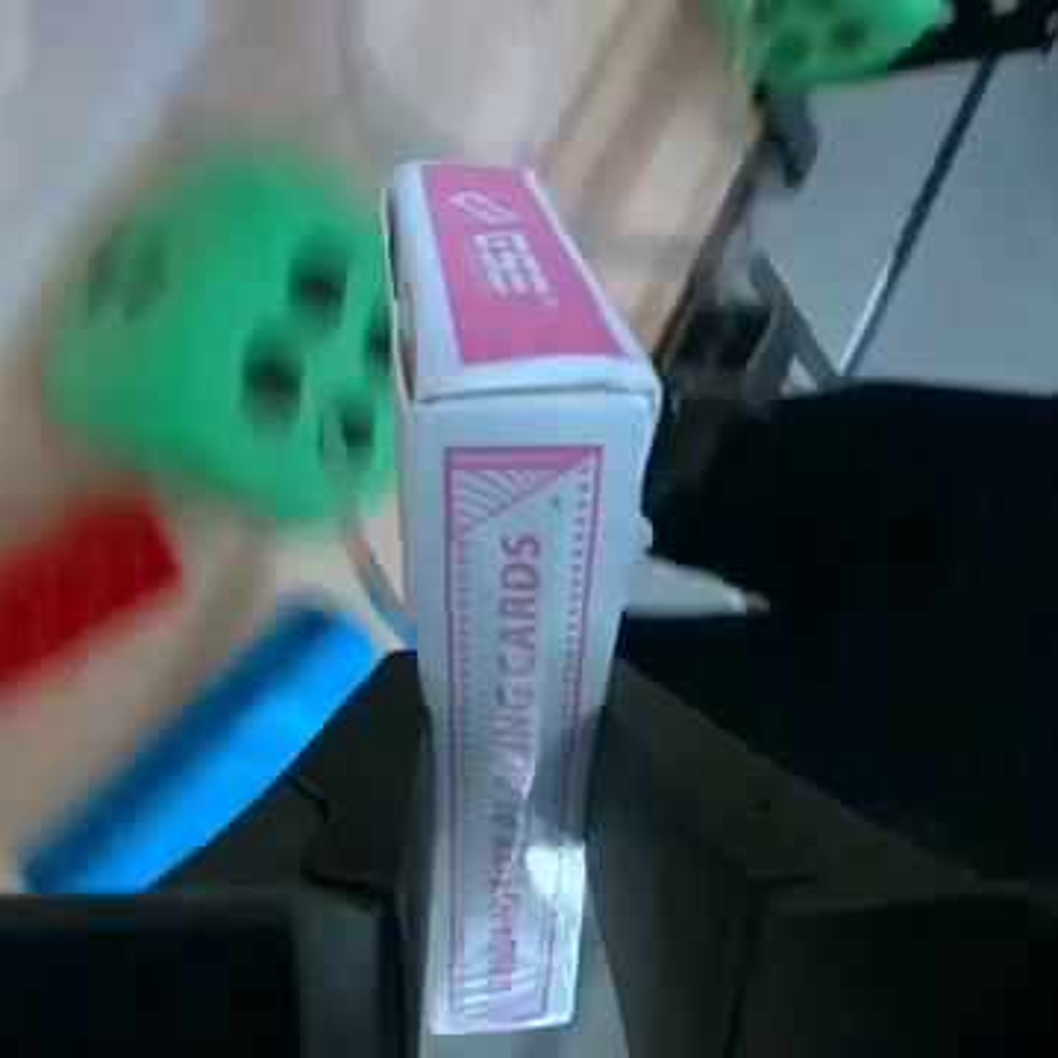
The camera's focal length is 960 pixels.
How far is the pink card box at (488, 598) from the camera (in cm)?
8.7
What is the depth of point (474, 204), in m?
0.108
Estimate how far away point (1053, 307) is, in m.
2.965
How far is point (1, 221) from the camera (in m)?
0.256
